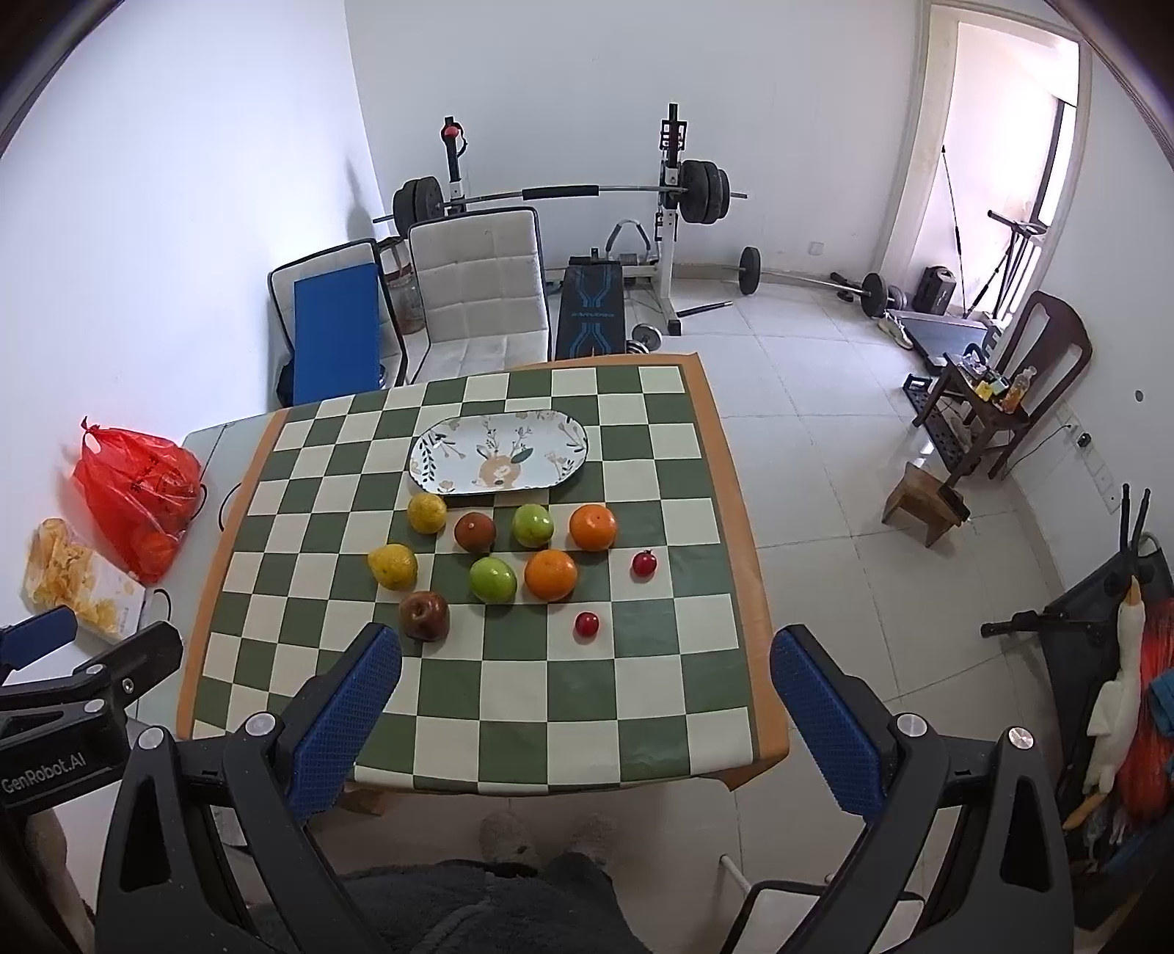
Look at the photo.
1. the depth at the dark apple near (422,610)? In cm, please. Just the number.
50.2
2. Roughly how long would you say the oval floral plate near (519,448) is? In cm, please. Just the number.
28.2
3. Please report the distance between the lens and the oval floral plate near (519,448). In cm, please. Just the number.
70.3
